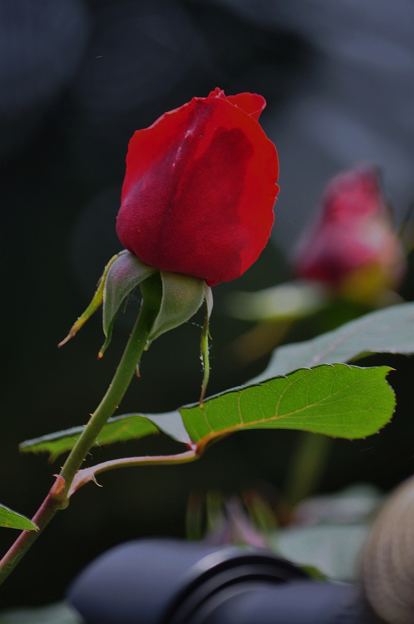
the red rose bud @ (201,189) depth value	185 millimetres
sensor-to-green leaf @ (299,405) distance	193 millimetres
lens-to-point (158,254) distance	186 millimetres
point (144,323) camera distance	190 millimetres
